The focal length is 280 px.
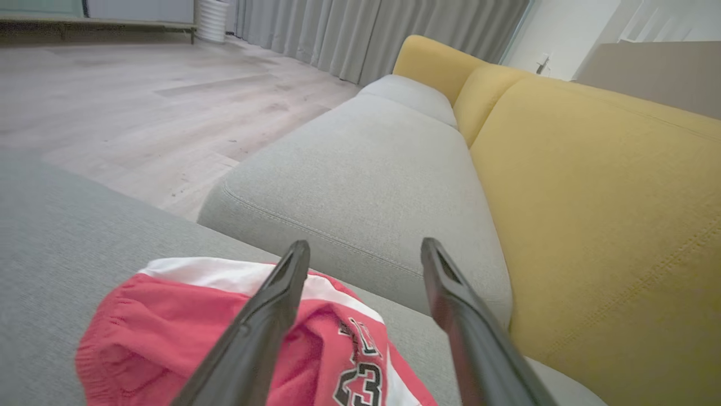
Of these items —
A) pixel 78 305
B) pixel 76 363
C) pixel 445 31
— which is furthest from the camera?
pixel 445 31

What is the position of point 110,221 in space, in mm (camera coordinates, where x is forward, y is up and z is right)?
(273, 4, -253)

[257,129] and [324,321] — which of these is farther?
[257,129]

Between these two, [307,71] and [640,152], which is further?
[307,71]

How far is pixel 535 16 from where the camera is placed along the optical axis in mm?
2199

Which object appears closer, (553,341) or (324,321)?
(324,321)

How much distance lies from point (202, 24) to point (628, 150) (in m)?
3.255

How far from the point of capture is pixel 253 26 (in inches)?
122.32

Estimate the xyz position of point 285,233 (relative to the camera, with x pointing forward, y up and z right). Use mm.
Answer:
(423, -12, -116)

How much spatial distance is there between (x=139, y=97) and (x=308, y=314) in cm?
166.1

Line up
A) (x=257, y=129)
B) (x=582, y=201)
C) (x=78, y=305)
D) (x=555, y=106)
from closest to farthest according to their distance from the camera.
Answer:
(x=78, y=305) < (x=582, y=201) < (x=555, y=106) < (x=257, y=129)

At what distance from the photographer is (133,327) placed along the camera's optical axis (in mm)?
153

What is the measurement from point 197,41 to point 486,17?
9.103 feet

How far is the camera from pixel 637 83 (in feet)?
2.830

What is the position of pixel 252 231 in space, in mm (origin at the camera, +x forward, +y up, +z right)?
(425, -9, -167)

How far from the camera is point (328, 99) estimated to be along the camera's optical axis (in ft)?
7.600

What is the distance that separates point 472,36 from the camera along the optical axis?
2.767m

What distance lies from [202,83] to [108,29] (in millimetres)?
1143

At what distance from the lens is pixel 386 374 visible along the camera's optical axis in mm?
165

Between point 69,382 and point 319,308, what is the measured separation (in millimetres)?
157

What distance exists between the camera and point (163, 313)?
17.0 cm

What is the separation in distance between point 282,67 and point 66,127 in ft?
6.906

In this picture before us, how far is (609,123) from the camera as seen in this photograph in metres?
0.477
